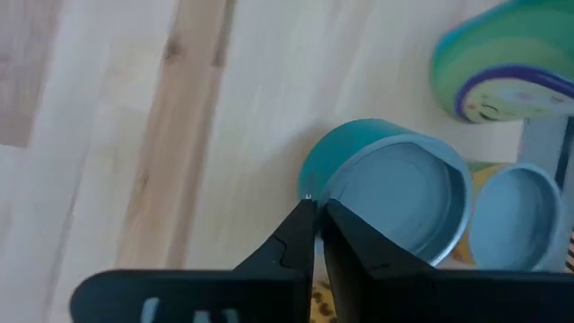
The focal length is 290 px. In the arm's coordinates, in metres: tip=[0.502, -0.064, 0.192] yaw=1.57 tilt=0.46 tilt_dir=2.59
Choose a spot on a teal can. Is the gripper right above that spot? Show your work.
Teal can: pixel (394, 202)
Going straight down, the gripper lands at: (255, 187)
Offset right in the image ≈ 0.044 m
Offset up in the image ≈ 0.001 m
Image right, in the arm's axes = (cos(yaw), sin(yaw)) = (cos(1.57), sin(1.57)) = (0.001, 1.000)
Image up, in the arm's axes = (-sin(yaw), cos(yaw)) = (-1.000, 0.001)
Move = offset right × image right + offset up × image up = 0.044 × (0.001, 1.000) + 0.001 × (-1.000, 0.001) = (-0.001, 0.044) m
New position = tip + move = (0.502, -0.064) + (-0.001, 0.044) = (0.501, -0.020) m
Length of the move = √((-0.001)² + 0.044²) = 0.044 m
Lined up (within 0.02 m)? 0.044 ≥ 0.02, so no
